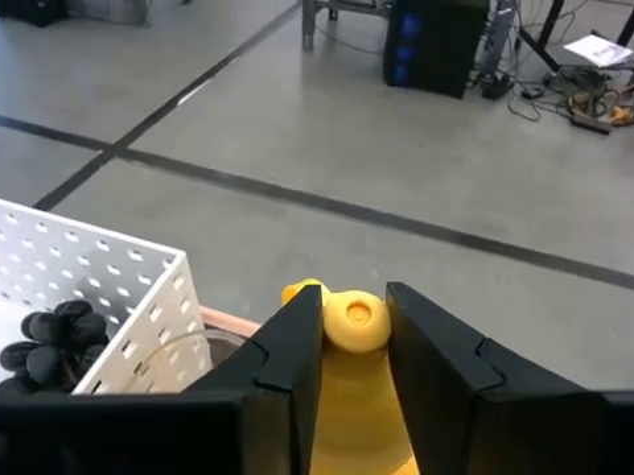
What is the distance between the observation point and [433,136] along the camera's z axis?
84.67 inches

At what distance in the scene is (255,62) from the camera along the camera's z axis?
263.3 centimetres

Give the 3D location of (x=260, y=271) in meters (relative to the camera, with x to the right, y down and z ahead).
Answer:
(-0.193, 0.116, 1.489)

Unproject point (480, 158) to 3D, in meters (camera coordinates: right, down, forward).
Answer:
(0.782, -0.376, 2.042)

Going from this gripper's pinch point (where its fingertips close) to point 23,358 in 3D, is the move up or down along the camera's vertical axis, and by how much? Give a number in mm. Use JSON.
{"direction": "down", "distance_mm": 51}

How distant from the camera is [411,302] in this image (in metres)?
0.092

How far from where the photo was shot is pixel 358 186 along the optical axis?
1.845 metres

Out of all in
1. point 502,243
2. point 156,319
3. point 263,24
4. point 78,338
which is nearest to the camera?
point 156,319

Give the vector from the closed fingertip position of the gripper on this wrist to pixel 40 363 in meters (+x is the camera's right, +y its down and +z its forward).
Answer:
(-0.160, 0.050, 0.122)

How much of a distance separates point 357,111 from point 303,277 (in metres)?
1.177

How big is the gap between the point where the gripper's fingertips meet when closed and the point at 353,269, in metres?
1.417

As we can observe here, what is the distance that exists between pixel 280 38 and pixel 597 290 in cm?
242.8

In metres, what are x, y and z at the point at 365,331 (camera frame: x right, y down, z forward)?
(0.011, 0.021, 0.096)

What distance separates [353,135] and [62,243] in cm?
197.9

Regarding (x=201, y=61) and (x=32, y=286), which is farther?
(x=201, y=61)

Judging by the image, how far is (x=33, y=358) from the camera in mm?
232

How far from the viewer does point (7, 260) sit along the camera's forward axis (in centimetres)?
27.9

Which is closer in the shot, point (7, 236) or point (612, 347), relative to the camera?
point (7, 236)

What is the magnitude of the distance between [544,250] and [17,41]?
3233 millimetres

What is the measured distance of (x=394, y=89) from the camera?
2.487 m

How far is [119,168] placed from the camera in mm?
1854

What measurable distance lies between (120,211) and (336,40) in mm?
2001

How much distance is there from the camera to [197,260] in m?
1.509

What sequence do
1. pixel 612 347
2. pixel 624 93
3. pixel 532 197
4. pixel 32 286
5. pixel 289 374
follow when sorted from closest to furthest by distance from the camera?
pixel 289 374 → pixel 32 286 → pixel 612 347 → pixel 532 197 → pixel 624 93

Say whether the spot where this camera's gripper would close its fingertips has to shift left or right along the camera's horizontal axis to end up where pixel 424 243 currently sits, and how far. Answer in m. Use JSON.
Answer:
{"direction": "right", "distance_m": 0.397}

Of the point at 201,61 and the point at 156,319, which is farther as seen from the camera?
the point at 201,61

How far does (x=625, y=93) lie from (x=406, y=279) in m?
2.052
